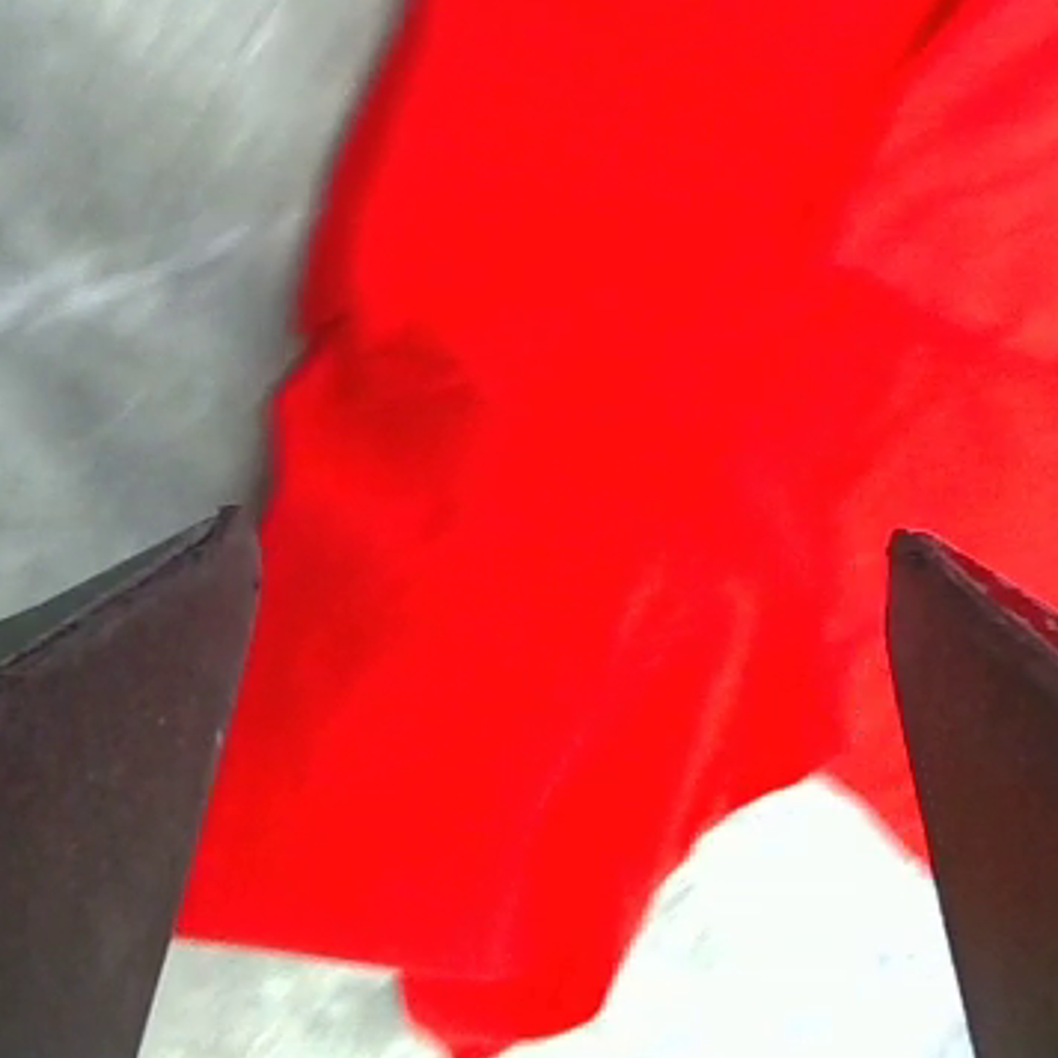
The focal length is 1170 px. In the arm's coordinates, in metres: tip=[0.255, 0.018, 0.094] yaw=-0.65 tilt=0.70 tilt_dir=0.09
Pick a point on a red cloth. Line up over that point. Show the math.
Red cloth: at (997, 123)
Going straight down, the gripper lands at: (353, 347)
Offset right in the image ≈ 0.160 m
Offset up in the image ≈ 0.026 m
Image right, in the arm's axes = (cos(yaw), sin(yaw)) = (cos(-0.65), sin(-0.65)) = (0.796, -0.605)
Image up, in the arm's axes = (-sin(yaw), cos(yaw)) = (0.605, 0.796)
Move = offset right * image right + offset up * image up = 0.160 * (0.796, -0.605) + 0.026 * (0.605, 0.796) = (0.143, -0.076) m
Goal = tip + move = (0.255, 0.018) + (0.143, -0.076) = (0.398, -0.058) m
Distance to move = sqrt(0.143^2 + (-0.076)^2) = 0.162 m
Lined up already (within 0.02 m)? 0.162 >= 0.02, so no
